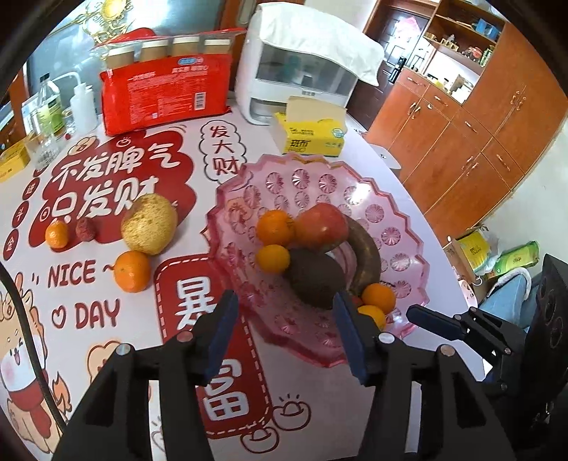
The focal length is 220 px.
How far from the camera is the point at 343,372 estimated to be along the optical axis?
0.214m

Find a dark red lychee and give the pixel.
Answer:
(85, 229)

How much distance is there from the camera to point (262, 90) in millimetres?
357

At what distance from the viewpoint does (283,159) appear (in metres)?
0.283

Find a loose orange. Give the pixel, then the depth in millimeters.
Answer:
(132, 271), 180 millimeters

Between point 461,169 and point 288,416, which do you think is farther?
point 461,169

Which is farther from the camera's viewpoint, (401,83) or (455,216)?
(401,83)

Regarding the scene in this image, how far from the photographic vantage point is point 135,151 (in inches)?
12.37

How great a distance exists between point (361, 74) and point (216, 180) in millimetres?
390

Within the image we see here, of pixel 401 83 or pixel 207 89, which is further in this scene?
pixel 401 83

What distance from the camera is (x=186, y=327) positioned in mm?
200

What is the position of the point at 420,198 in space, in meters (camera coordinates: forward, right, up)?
(1.562, 1.162, 0.361)

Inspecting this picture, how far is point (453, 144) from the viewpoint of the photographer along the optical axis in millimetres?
1146

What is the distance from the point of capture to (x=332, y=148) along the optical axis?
1.367 feet

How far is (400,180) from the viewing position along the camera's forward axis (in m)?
1.719

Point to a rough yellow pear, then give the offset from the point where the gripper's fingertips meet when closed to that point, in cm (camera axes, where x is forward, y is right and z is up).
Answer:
[149,225], offset (6.5, -13.7, 5.0)

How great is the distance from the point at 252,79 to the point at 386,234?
0.372m

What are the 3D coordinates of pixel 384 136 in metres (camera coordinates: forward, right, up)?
(1.765, 0.983, 1.000)

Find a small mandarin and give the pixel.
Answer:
[57, 234]

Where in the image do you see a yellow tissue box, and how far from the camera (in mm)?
(312, 131), 380 mm

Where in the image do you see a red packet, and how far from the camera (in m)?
[165, 99], 0.324 m

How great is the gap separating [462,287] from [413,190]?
38.01 inches

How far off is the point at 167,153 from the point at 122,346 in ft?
1.187
